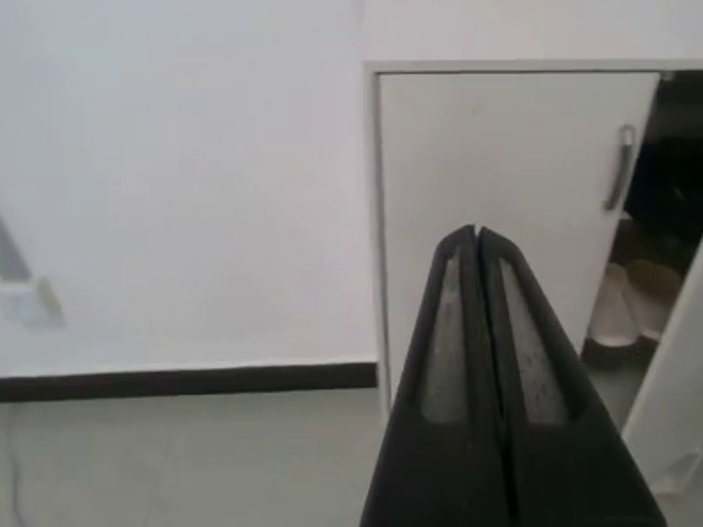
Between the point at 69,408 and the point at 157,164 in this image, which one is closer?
the point at 157,164

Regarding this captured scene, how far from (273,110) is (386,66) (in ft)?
1.316

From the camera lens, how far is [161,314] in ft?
3.776

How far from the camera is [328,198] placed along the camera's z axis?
0.974 m

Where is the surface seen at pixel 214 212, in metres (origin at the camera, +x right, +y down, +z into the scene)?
(-0.222, -0.084, 1.000)

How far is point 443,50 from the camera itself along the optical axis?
523mm

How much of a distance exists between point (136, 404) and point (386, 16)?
3.248 ft

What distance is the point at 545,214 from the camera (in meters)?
0.618

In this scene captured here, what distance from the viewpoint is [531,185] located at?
59.4 cm

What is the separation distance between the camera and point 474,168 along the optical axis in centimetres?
57.9

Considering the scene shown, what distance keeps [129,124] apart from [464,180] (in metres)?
0.555

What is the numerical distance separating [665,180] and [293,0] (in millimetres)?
550

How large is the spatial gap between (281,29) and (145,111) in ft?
0.787

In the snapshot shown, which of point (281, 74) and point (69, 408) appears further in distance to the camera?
point (69, 408)

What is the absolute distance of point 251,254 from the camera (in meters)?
1.052

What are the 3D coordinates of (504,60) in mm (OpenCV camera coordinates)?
(138, -182, 508)

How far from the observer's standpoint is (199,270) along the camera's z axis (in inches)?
42.48

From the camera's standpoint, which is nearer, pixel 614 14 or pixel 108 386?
pixel 614 14

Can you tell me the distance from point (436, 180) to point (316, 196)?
1.349 feet

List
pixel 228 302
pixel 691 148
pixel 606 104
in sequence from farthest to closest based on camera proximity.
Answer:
pixel 228 302
pixel 691 148
pixel 606 104

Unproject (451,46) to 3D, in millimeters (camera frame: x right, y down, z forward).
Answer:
(94, -201, 531)

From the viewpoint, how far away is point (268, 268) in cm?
107.2

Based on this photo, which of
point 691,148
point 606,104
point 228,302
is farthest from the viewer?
point 228,302
